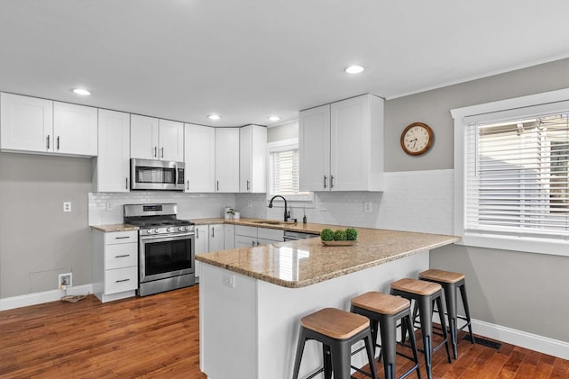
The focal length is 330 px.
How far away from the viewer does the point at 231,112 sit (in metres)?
4.28

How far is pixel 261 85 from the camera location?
320 cm

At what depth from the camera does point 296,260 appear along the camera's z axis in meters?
1.94

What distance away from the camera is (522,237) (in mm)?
2744

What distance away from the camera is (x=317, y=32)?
2.16 meters

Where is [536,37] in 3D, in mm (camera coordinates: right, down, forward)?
(1711, -1032, 2231)

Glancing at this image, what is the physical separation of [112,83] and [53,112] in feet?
3.58

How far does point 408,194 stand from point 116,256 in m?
3.40

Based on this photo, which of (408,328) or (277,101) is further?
(277,101)

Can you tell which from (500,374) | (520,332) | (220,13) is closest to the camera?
(220,13)

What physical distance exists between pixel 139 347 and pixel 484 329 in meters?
2.98

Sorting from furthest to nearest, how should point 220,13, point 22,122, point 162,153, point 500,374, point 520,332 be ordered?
point 162,153 > point 22,122 > point 520,332 > point 500,374 > point 220,13

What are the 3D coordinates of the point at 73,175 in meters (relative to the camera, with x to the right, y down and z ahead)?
(-2.63, -0.17, 4.11)

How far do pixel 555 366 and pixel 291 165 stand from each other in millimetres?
3521

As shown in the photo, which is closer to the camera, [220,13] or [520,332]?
[220,13]

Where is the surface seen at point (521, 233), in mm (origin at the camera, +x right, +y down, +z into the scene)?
(1977, 369, 2740)

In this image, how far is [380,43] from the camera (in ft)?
7.60

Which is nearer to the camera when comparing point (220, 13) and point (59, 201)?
point (220, 13)

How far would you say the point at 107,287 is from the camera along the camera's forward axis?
12.6ft

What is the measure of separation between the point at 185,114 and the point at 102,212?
1684mm

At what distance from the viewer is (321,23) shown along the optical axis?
2.05 m

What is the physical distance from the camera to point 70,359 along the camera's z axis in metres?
2.55

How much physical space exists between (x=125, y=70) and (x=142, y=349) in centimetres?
234
